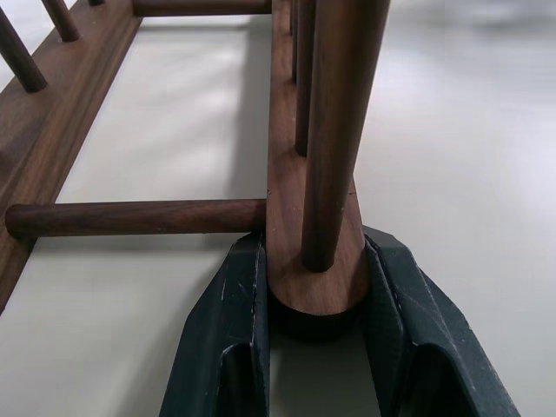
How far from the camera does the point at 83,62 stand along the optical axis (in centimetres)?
14.9

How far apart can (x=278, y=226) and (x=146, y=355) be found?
0.048 m

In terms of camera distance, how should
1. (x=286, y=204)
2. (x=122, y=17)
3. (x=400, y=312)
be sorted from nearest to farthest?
(x=400, y=312) → (x=286, y=204) → (x=122, y=17)

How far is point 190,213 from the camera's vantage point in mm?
101

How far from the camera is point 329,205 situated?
6.5 centimetres

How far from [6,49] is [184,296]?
4.48 inches

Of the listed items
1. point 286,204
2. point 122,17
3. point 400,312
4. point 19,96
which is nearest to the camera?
point 400,312

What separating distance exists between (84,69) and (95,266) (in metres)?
0.092

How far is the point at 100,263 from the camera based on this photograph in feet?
0.354

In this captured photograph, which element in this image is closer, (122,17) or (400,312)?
(400,312)

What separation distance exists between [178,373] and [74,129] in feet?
0.411

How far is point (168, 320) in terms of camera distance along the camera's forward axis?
0.094 meters

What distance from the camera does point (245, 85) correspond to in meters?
0.168

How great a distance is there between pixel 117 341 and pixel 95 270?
0.027m

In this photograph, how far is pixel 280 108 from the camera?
0.387 feet

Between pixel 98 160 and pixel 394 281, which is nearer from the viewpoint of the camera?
pixel 394 281

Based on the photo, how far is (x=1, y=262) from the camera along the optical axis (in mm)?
95

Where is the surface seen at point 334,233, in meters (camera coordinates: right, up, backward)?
(0.012, -0.005, -0.071)

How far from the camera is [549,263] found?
0.345 ft

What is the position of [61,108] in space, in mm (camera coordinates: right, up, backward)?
(-82, 39, -128)

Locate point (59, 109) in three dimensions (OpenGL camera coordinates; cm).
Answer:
(-8.2, 3.8, -12.8)

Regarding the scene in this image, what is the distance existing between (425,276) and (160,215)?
0.240ft
